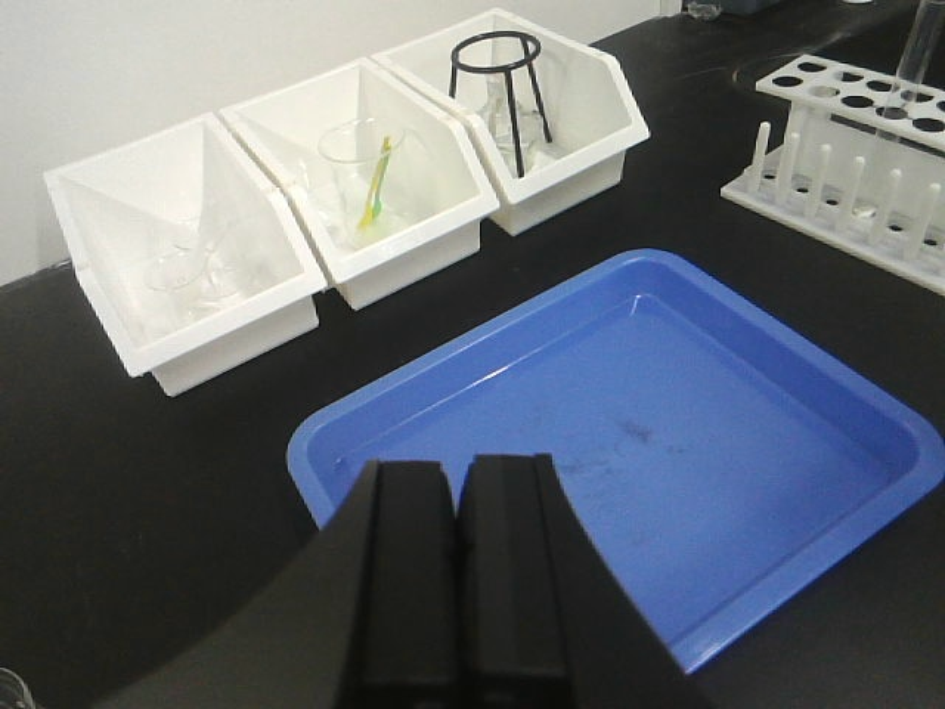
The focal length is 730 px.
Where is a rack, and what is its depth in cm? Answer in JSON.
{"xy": [857, 148], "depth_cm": 57.0}
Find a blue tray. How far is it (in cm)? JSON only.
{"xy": [665, 429], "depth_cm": 48.3}
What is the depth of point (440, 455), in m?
0.492
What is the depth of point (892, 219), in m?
0.563
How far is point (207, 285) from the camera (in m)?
0.638
